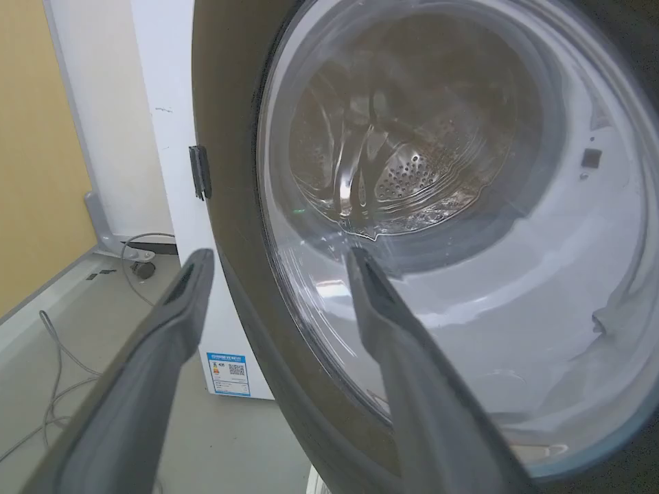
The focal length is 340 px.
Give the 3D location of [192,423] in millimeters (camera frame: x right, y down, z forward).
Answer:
(-251, 325, 586)

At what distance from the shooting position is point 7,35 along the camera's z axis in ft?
2.019

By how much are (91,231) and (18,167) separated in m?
0.291

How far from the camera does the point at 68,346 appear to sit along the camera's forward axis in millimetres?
725

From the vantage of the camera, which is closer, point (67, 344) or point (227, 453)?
point (227, 453)

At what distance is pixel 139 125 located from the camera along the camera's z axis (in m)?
0.861

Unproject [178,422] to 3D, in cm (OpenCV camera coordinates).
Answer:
(-27.8, 32.3, 58.3)

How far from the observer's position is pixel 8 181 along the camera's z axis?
2.196ft

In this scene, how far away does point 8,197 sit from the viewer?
673 millimetres

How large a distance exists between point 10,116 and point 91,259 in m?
0.479

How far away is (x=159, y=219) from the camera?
39.89 inches

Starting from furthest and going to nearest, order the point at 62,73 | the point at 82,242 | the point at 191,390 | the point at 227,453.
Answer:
the point at 82,242
the point at 62,73
the point at 191,390
the point at 227,453

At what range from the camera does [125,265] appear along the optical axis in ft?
3.354

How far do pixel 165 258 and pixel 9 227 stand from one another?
43.3 centimetres

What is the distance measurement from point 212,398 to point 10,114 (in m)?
0.788

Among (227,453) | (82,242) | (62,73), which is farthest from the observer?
(82,242)

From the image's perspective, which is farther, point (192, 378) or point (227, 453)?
point (192, 378)

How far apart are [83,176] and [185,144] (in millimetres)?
756

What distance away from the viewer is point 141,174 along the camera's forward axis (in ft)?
3.069

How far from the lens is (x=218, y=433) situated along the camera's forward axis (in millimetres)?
573

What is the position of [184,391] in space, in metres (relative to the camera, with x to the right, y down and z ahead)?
(-0.291, 0.290, 0.638)

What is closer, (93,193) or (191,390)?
(191,390)

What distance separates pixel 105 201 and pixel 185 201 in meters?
0.785
